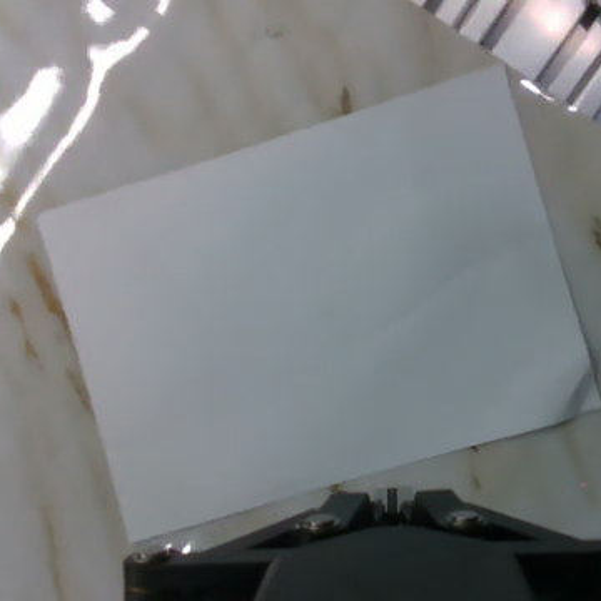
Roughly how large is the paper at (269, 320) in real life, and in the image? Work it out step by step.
Physical size ≈ 29.5 cm
Edge pixels: (86, 375), (551, 238)
Size in pixels = √((551 - 86)² + (375 - 238)²) = 485 px
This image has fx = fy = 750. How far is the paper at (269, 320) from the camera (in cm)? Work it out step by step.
Distance = focal length × physical size / size in pixels = 750 × 29.5 / 485 = 45.6 cm
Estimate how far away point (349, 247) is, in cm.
45.0
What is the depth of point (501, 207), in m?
0.441
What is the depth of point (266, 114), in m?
0.454
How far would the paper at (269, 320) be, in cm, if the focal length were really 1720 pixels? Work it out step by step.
Distance = focal length × physical size / size in pixels = 1720 × 29.5 / 485 = 104.6 cm
